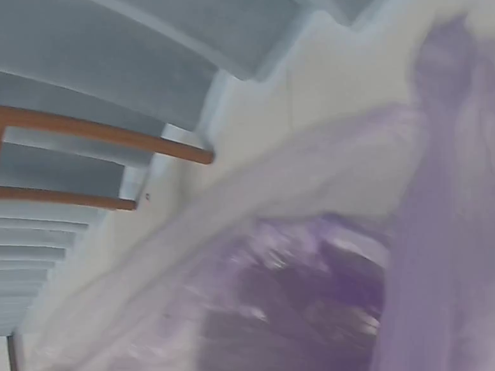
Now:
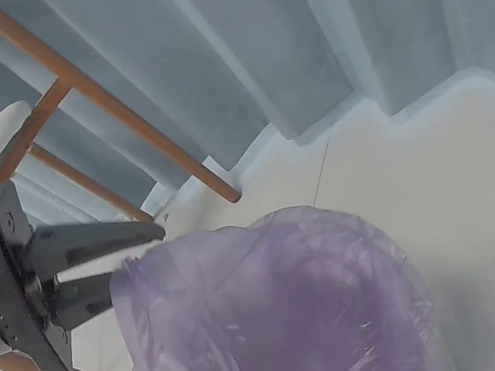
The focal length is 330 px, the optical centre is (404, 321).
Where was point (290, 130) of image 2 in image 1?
[243, 70]
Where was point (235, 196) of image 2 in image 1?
[208, 157]
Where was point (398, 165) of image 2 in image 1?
[370, 79]
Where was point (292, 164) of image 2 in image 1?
[256, 104]
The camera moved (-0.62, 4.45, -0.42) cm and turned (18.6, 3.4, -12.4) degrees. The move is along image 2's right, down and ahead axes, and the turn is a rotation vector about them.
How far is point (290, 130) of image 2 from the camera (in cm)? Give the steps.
In image 1: (243, 70)
Lens distortion: too large to triangulate
Estimated depth ≈ 53.9 cm
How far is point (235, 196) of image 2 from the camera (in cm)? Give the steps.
In image 1: (208, 157)
Lens distortion: too large to triangulate
Estimated depth ≈ 60.3 cm
